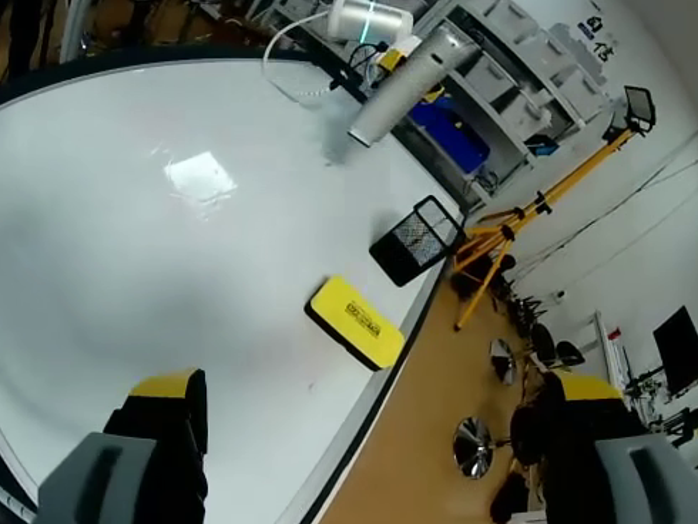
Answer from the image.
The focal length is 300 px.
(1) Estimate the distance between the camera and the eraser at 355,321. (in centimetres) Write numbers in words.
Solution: thirty-one centimetres
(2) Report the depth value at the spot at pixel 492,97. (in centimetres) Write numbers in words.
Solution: one hundred forty-nine centimetres
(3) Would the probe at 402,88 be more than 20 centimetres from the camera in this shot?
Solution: yes
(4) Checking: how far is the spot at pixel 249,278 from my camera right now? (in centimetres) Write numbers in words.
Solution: twenty-nine centimetres
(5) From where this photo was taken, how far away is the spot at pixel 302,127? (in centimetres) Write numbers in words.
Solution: forty-nine centimetres
